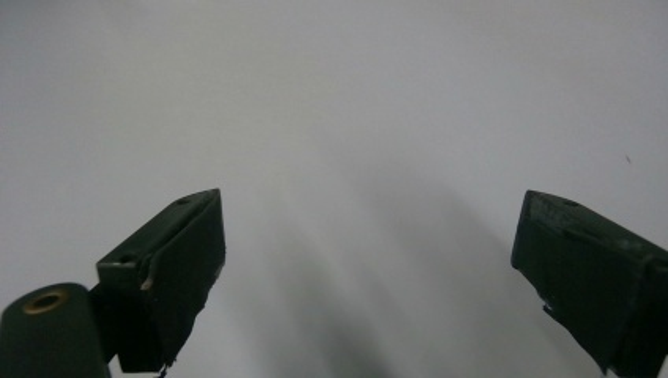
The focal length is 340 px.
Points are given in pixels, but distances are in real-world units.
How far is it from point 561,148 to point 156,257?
201 millimetres

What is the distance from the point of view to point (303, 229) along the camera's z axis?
0.169 metres

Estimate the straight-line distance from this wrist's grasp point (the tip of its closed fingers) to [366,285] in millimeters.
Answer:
53

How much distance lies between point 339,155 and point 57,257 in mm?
153

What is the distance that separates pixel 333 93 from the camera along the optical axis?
219 mm

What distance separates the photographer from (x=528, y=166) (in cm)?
17.9

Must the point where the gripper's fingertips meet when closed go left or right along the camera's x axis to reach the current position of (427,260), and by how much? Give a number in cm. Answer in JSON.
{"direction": "right", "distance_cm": 3.4}

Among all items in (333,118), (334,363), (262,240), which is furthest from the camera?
(333,118)

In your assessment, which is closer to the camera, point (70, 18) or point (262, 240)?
point (262, 240)

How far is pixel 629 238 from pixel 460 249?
93 mm

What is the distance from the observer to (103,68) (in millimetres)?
248

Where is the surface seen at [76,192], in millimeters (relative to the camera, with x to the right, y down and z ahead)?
(-143, 2, 190)

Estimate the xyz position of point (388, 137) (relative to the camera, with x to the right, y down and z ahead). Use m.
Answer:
(0.032, -0.030, 0.196)

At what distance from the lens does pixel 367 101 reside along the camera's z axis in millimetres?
213

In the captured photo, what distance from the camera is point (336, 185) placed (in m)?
0.181

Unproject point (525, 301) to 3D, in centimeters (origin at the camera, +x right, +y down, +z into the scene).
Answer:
(8.1, 4.7, 14.3)

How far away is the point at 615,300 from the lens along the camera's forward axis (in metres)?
0.064

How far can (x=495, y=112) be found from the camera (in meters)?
0.201

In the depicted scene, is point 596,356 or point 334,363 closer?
point 596,356

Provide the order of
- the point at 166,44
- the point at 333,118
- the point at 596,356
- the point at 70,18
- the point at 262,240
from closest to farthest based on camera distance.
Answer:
1. the point at 596,356
2. the point at 262,240
3. the point at 333,118
4. the point at 166,44
5. the point at 70,18

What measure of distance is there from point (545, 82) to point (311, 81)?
0.148 metres

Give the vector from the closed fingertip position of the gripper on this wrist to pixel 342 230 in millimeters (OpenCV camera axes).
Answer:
(-4, 12, 55)

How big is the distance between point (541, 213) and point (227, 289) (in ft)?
0.422

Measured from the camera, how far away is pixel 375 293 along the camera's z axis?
150mm

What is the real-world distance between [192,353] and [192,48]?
212 mm

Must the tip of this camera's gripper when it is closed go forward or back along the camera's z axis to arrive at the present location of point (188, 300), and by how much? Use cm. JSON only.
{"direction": "back", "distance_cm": 3.8}
